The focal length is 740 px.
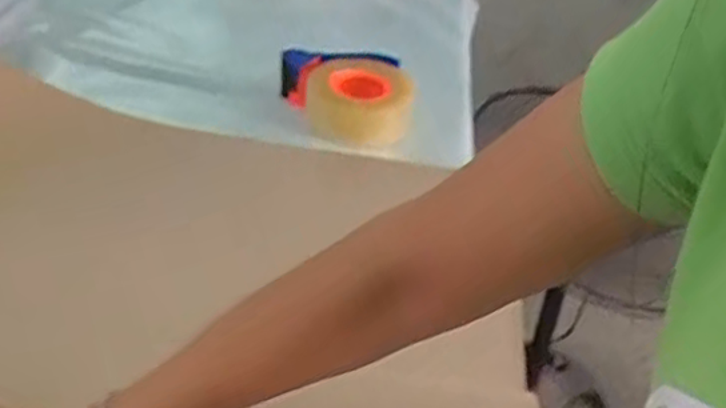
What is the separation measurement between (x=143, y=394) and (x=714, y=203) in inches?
12.71

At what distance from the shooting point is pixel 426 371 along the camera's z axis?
21.26 inches

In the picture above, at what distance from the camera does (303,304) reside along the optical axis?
1.278ft

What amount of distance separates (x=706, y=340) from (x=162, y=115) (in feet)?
2.59

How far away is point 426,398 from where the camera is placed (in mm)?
533

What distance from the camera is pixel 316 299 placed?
15.14 inches

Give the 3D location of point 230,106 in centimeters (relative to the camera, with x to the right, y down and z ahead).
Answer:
(-18.1, -13.4, 101.0)

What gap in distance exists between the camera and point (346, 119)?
86.1 cm

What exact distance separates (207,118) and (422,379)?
56.2 cm

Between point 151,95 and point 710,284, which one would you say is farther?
point 151,95

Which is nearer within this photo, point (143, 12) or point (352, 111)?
point (352, 111)

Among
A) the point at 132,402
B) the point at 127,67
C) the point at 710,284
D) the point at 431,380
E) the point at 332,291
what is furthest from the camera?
the point at 127,67

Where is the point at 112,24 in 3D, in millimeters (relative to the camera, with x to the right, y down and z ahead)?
(-360, -258, 1066)

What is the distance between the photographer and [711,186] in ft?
0.82

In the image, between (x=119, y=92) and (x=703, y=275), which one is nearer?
(x=703, y=275)

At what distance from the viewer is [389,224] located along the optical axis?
0.38 meters

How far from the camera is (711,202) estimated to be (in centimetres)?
25.1

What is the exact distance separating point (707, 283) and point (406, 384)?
0.31 metres

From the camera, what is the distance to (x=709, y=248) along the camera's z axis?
25.4cm

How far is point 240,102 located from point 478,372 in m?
0.60

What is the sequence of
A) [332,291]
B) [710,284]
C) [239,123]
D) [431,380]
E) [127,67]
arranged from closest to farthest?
1. [710,284]
2. [332,291]
3. [431,380]
4. [127,67]
5. [239,123]

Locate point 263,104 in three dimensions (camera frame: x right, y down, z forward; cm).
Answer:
(-14.6, -14.6, 108.4)
